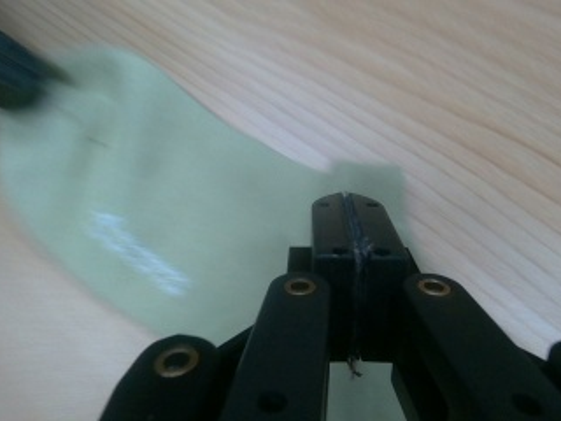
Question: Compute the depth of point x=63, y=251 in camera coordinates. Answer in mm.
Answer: The camera is separated from point x=63, y=251 by 134 mm.

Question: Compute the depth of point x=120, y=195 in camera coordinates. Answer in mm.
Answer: The camera is separated from point x=120, y=195 by 140 mm.

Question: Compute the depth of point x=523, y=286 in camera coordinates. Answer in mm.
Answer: The camera is separated from point x=523, y=286 by 122 mm.

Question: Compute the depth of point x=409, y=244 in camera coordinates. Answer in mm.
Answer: The camera is separated from point x=409, y=244 by 130 mm.

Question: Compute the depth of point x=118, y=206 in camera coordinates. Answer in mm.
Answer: The camera is separated from point x=118, y=206 by 137 mm.

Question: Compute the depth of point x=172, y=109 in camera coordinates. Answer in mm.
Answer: The camera is separated from point x=172, y=109 by 157 mm.

